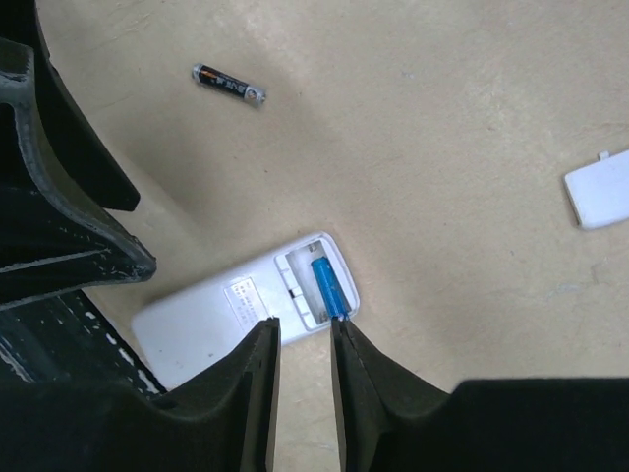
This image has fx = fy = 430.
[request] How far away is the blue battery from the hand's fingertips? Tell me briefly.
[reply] Estimated at 0.09 meters.
